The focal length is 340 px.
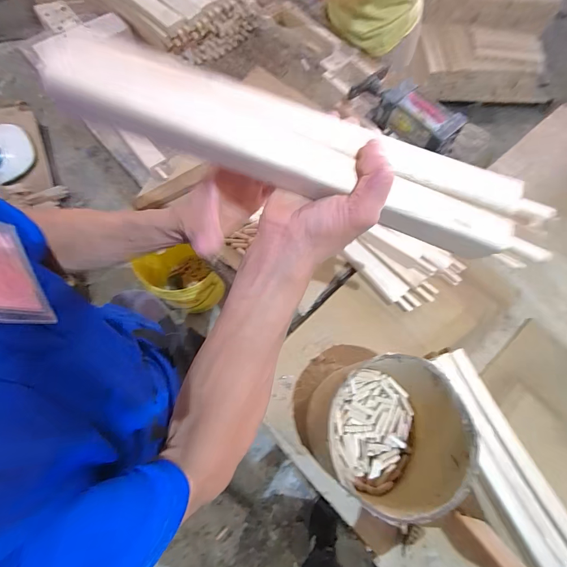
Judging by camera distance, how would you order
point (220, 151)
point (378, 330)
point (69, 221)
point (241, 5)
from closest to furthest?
point (220, 151)
point (69, 221)
point (378, 330)
point (241, 5)

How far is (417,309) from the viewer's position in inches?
28.40

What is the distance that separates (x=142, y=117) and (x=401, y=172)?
199mm

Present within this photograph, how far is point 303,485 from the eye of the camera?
4.118 feet

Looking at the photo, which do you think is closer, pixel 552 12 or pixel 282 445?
pixel 282 445

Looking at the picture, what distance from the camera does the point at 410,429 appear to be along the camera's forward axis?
2.076ft

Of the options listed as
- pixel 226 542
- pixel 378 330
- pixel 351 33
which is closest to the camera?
pixel 378 330

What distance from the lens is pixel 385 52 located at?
3.216ft

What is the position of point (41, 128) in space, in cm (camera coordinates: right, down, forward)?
(-114.9, -73.6, 164.2)

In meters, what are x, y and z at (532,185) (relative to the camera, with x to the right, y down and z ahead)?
(0.652, -0.257, 0.885)

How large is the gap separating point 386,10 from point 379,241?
66.6 cm

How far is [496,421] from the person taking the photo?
2.049 ft

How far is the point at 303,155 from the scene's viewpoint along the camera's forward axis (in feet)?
0.858

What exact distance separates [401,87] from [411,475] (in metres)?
0.858

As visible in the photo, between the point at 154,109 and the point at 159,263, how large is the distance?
1.227 meters

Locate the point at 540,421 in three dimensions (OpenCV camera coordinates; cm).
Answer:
(50.0, 26.8, 66.4)

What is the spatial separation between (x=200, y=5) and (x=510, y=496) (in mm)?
1217

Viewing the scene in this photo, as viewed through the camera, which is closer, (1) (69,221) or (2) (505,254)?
(2) (505,254)

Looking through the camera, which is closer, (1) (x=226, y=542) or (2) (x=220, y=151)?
(2) (x=220, y=151)

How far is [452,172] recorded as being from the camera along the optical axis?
0.907 ft

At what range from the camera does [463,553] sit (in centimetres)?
55.2

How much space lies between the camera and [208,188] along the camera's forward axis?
1.111 ft

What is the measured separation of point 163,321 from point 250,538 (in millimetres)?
996
